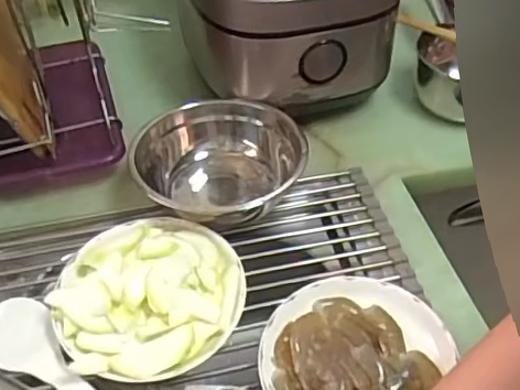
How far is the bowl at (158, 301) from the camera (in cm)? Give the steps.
Opposite edges: (44, 298), (246, 298)
Actual span ≈ 19.7 cm
Apparent span = 246 - 44 = 202 px
Focal length ≈ 630 px
Distance = focal length * actual span / apparent span = 630 * 19.7 / 202 = 61.4 cm
